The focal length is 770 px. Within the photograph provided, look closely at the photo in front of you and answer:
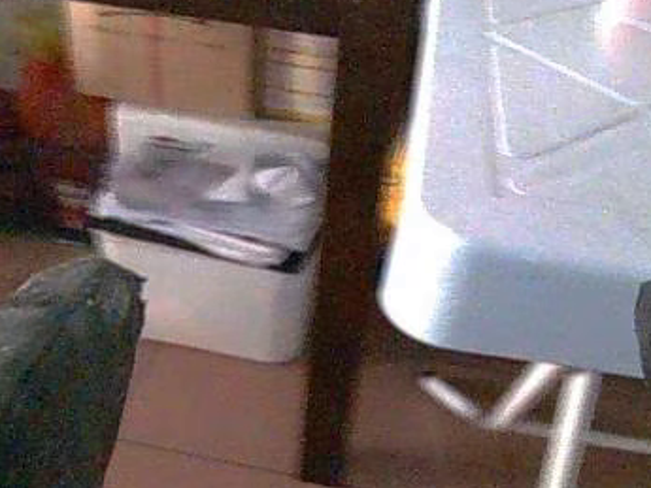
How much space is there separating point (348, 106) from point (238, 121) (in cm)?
53.2

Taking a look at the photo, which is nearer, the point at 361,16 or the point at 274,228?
the point at 361,16

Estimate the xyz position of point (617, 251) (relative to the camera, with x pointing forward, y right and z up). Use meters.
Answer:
(0.206, 0.079, -0.002)

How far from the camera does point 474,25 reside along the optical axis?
14.52 inches

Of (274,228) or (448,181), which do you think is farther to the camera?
(274,228)

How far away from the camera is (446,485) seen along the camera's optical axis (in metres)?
1.009

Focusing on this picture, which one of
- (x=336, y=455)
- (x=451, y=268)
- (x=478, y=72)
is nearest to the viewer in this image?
(x=451, y=268)

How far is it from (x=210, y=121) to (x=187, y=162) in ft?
0.295

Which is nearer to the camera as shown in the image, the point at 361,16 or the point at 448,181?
the point at 448,181

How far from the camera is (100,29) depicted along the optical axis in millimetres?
1154

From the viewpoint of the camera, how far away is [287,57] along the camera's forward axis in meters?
1.166

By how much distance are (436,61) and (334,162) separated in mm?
413

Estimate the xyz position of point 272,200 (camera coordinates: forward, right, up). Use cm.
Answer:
(106.9, -7.3, 6.1)

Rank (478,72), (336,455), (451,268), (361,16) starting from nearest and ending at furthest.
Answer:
(451,268), (478,72), (361,16), (336,455)

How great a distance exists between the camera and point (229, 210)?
41.46 inches

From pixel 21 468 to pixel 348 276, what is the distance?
741 millimetres

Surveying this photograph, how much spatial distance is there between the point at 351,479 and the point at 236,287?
30.6 centimetres

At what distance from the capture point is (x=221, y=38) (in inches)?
44.76

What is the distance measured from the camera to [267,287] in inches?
41.90

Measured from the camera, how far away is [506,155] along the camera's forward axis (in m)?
0.248

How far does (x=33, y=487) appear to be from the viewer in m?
0.069

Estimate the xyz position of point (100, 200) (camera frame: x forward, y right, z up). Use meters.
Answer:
(1.050, -0.308, 0.060)

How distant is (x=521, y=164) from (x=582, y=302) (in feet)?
0.181
